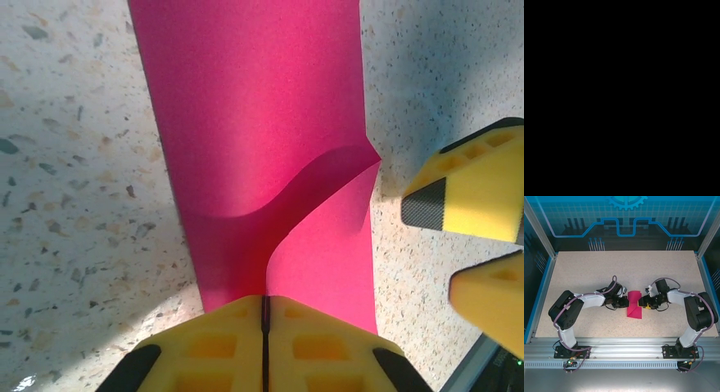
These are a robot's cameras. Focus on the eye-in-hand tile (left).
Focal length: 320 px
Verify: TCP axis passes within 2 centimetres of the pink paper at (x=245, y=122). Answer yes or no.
No.
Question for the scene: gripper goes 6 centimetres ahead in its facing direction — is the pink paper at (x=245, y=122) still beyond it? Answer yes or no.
No.
